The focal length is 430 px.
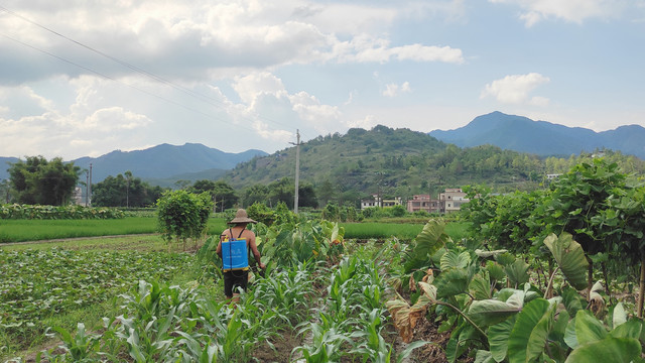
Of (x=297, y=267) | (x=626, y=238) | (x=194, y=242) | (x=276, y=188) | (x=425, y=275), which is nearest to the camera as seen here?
(x=626, y=238)

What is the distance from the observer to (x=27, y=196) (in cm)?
4538

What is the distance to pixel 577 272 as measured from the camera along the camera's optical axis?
9.57 feet

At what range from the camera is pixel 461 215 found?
22.4 ft

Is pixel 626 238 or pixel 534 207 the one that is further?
pixel 534 207

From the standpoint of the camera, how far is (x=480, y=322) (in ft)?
8.91

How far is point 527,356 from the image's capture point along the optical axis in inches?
76.4

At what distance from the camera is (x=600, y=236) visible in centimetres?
394

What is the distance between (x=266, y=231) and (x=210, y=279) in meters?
1.77

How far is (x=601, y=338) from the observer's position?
1651 mm

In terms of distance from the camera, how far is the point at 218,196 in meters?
69.4

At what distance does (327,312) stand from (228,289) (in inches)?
58.7

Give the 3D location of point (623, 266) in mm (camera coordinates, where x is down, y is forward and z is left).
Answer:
(783, 3920, -2767)

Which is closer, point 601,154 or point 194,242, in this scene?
point 601,154

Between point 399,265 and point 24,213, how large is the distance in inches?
1137

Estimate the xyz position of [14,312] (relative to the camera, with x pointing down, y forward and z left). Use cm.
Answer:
(178, 581, 420)

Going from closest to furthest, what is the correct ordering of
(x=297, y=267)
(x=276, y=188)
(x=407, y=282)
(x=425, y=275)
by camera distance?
(x=425, y=275), (x=407, y=282), (x=297, y=267), (x=276, y=188)

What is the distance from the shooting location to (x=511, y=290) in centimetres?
257

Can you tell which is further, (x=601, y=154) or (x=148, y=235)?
(x=148, y=235)

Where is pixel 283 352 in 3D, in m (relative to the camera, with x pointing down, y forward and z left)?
(1.83, 4.55, 0.41)

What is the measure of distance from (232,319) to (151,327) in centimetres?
129

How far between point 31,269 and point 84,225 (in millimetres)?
17140

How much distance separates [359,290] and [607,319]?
3829 mm
